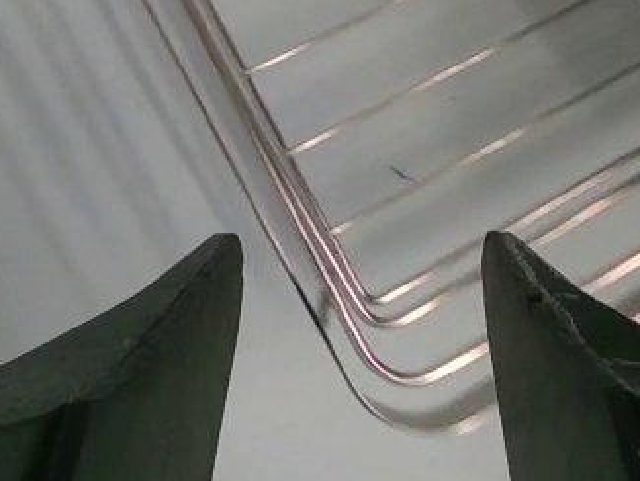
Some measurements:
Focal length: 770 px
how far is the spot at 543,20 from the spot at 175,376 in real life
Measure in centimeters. Estimated: 23.1 cm.
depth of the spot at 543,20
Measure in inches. 11.1 in from the camera.
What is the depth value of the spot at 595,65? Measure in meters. Roughly 0.288 m from the viewpoint.
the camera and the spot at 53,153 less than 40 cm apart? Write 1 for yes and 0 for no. 1
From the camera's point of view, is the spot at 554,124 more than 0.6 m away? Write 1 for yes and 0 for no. 0
